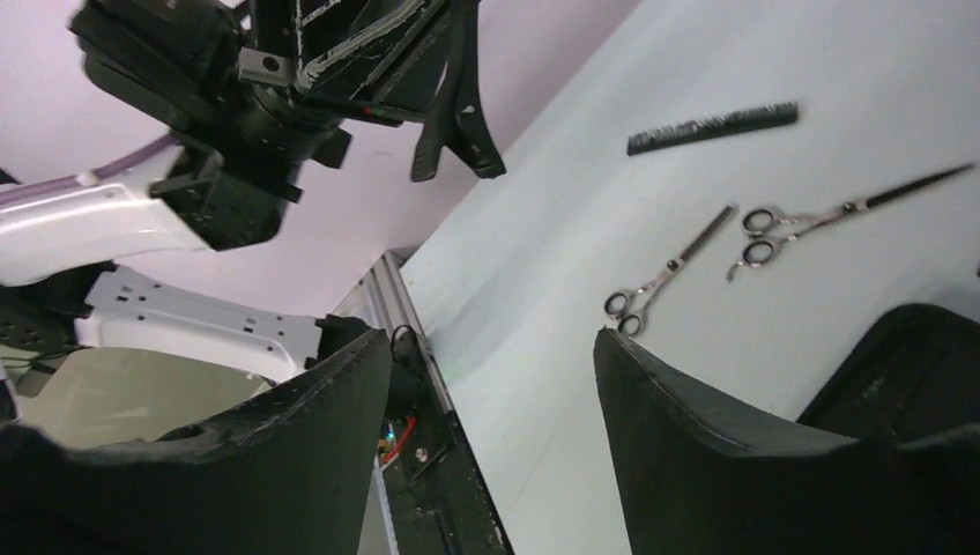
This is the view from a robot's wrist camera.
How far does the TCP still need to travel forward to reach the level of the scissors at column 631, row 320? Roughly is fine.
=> around 176 mm
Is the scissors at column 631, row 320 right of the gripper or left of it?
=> right
